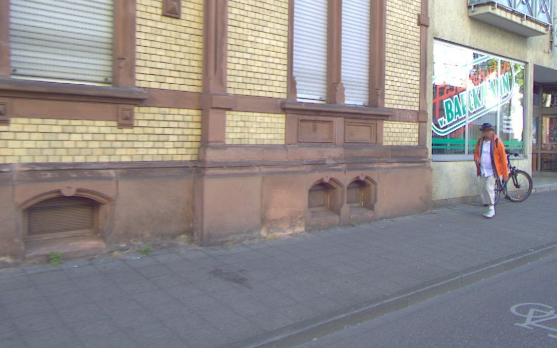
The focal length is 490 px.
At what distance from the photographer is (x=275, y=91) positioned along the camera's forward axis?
6668 mm

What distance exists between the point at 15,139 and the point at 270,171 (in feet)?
9.80

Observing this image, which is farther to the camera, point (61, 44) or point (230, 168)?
point (230, 168)

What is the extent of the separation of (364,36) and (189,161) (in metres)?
3.82

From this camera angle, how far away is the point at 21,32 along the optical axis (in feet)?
16.3

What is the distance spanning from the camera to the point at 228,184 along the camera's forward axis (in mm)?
6118

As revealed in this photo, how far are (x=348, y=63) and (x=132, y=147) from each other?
3.82 m

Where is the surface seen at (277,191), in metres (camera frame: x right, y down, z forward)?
(0.00, 0.22, 6.62)

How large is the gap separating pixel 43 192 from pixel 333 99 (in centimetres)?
424

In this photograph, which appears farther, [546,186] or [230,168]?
[546,186]

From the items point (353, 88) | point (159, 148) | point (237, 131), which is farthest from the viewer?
point (353, 88)

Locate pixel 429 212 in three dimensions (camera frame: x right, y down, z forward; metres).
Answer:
(2.66, 0.65, 8.66)

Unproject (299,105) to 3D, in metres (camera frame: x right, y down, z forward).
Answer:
(0.29, -0.91, 6.81)

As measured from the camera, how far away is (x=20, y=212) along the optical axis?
5.05 metres

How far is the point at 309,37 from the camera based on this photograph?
287 inches

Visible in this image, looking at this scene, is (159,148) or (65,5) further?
(159,148)

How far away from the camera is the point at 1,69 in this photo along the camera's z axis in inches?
185

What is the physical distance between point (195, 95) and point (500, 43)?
8.02 metres

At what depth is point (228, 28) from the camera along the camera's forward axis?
6.13 meters

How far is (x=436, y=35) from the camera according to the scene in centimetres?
939

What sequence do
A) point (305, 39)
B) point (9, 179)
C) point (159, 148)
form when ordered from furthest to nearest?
point (305, 39), point (159, 148), point (9, 179)

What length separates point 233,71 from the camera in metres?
6.22

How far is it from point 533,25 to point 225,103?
8.29 meters
